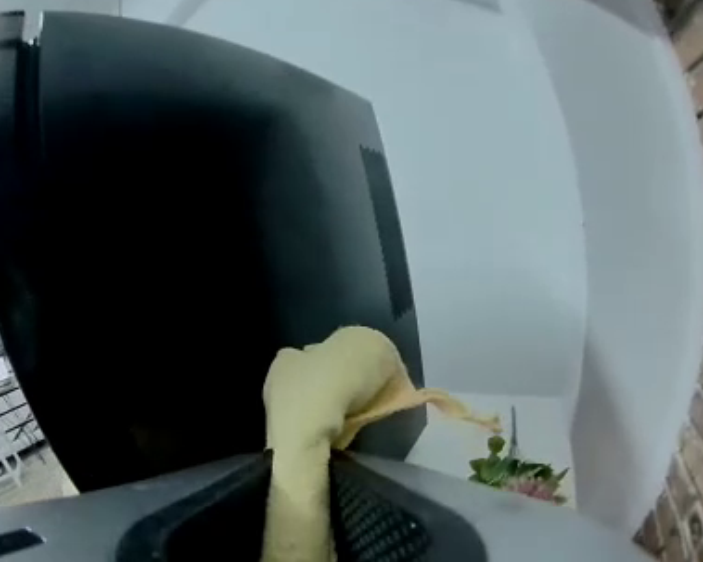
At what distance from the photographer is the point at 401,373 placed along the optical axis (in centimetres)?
13.2

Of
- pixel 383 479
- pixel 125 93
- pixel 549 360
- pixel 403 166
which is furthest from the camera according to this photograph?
pixel 403 166

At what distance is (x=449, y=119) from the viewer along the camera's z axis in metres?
0.555

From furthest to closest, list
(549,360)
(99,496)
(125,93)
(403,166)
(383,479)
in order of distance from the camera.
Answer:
1. (403,166)
2. (549,360)
3. (125,93)
4. (383,479)
5. (99,496)

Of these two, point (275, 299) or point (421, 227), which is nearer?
point (275, 299)

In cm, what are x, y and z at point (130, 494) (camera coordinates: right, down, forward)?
(-5.4, 5.3, 4.4)

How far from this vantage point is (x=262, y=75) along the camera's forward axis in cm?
20.7

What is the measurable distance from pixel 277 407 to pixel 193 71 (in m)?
0.223

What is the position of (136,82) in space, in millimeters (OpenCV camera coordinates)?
(-124, -127, 124)

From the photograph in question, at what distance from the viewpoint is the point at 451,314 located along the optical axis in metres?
0.619

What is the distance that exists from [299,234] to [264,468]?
0.568 ft

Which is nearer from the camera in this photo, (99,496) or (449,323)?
(99,496)

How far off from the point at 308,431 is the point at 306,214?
0.580 feet

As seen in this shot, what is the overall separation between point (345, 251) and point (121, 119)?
0.671 ft

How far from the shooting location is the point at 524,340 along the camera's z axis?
54.5 cm

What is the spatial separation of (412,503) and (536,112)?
0.660 m

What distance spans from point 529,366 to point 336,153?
560 millimetres

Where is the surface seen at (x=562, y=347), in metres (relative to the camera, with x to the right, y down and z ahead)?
(0.424, 0.120, 0.492)

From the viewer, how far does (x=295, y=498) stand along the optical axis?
0.084 metres

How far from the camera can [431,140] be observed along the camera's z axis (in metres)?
0.582

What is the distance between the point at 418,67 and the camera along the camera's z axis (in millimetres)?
561

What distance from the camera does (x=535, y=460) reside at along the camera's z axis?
316 mm

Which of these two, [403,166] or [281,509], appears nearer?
[281,509]
